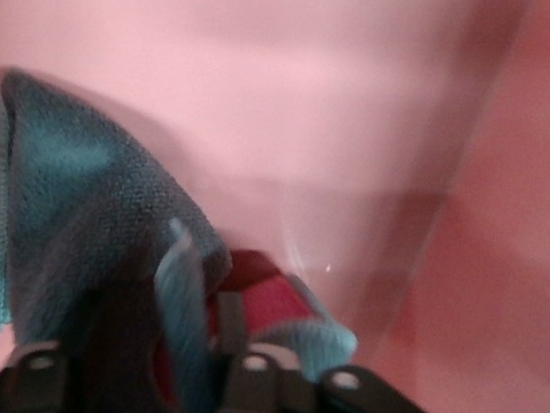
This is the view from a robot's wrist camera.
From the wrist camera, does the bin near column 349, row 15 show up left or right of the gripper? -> Right
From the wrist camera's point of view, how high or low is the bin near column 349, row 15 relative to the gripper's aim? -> Up 3.9 inches
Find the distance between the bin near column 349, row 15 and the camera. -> About 7.3 inches
